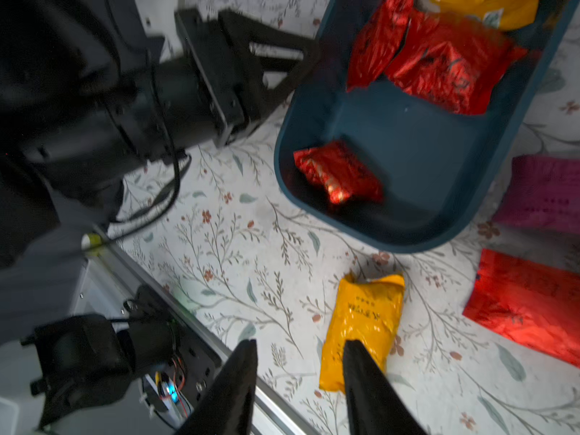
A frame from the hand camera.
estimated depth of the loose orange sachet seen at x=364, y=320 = 197 mm
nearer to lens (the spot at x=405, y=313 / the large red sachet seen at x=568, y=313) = the large red sachet seen at x=568, y=313
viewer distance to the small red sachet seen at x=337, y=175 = 215 mm
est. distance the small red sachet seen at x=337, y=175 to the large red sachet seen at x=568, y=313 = 178 mm
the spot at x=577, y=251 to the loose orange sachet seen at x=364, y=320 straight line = 161 mm
